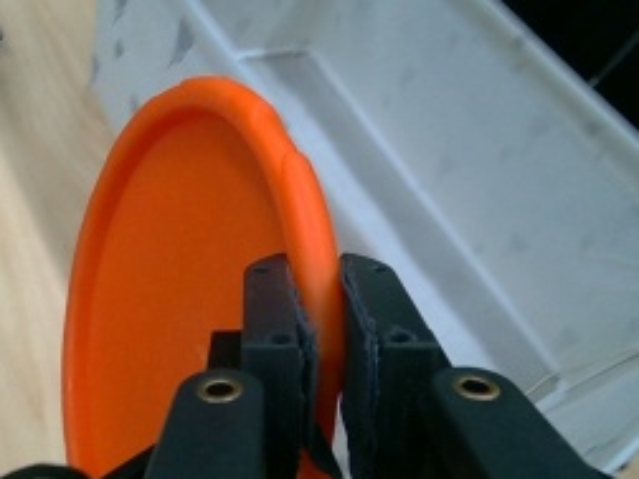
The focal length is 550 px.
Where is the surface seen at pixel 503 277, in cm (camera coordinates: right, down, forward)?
(17.3, 3.7, 53.8)

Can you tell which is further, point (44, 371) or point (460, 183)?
point (460, 183)

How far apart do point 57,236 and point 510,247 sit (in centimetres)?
39.6

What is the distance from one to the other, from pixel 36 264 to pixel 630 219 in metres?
0.450

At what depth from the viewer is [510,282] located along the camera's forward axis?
533 mm

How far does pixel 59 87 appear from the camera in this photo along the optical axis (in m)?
0.497

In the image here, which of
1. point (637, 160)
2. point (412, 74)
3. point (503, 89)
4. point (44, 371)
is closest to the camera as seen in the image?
point (44, 371)

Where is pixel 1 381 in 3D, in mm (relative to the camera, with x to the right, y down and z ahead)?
(-208, 93, 338)

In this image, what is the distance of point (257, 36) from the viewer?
60.3cm

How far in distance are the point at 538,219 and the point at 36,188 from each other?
0.426 m

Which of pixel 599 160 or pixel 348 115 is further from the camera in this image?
pixel 348 115

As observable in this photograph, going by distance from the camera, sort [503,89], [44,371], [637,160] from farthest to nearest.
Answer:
[503,89] → [637,160] → [44,371]

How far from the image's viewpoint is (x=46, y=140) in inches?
18.04

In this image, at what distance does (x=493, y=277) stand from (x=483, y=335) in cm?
6.6

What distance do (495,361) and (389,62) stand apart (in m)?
0.312

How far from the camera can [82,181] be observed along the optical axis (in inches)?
17.64

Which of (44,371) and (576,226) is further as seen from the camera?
(576,226)

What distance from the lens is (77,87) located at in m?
0.504

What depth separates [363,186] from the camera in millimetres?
561

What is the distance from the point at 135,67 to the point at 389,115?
28.7 centimetres

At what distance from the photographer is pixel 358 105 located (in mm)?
624

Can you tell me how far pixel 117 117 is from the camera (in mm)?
460

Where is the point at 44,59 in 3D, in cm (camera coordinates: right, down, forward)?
(-26.3, -17.2, 51.0)
